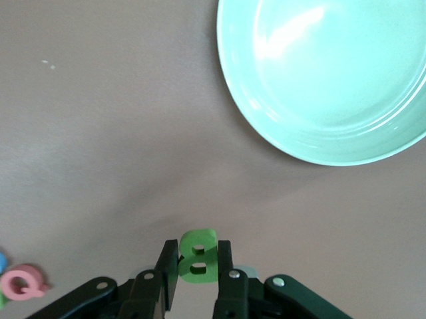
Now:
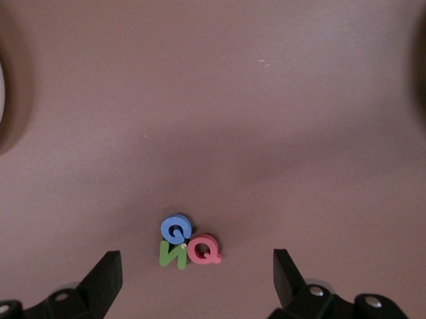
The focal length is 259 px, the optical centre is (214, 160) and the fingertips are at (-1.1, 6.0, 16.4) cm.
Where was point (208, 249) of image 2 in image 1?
[27, 283]
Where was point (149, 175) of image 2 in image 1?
out of view
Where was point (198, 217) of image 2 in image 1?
[11, 247]
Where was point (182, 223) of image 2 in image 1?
out of view
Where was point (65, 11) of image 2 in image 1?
out of view
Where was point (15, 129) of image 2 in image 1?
out of view
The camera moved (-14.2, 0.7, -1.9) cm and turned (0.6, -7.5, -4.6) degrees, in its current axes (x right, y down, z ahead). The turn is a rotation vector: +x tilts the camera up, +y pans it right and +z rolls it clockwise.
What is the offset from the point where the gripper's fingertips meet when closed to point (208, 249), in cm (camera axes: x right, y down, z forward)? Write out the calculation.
Match in image 1: (27, 283)
Lens distortion: small
With the camera's turn undone = (27, 283) rotated by (-0.6, 7.5, 4.6) degrees = (65, 263)
Shift in x = 65 − 208 = -143 px
Pixels from centre = 65 − 214 = -149 px
Depth = (focal length × move right − pixels from centre × move ahead) / shift = (259 × (-14.2) − (-149) × (-1.9)) / (-143) = (-3677.8 − 283.1) / (-143) = -3960.9 / (-143) = 27.7 cm
Right of the camera = (x − centre x) × depth / focal length = (208 − 214) × 27.7 / 259 = -0.6 cm
Down from the camera = (y − centre y) × depth / focal length = (249 − 160) × 27.7 / 259 = 9.5 cm
Offset = (right, down, depth) − fingertips = (-0.6, 9.5, 27.7) − (-1.1, 6.0, 16.4) = (0.5, 3.5, 11.3) cm
Would the fingertips close on that exact spot? no
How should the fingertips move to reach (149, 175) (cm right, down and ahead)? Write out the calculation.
Match in image 1: out of view, so can't triangulate
Depth ≈ 26.9 cm
Right of the camera = (x − centre x) × depth / focal length = (149 − 214) × 26.9 / 259 = -6.8 cm
Down from the camera = (y − centre y) × depth / focal length = (175 − 160) × 26.9 / 259 = 1.6 cm
Offset = (right, down, depth) − fingertips = (-6.8, 1.6, 26.9) − (-1.1, 6.0, 16.4) = (-5.7, -4.4, 10.5) cm
Would the fingertips close on that exact spot? no
